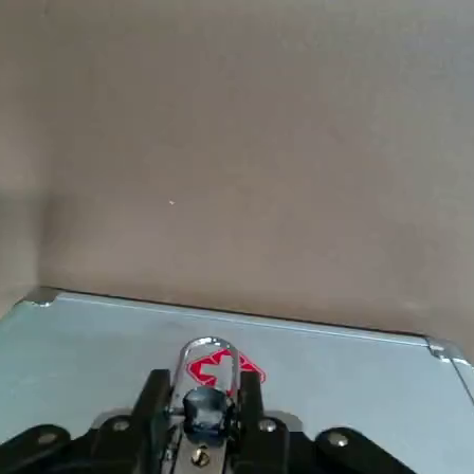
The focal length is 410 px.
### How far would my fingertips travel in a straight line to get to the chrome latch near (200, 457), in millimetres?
32 mm

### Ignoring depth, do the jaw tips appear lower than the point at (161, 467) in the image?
no

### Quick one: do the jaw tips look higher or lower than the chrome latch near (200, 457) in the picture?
higher

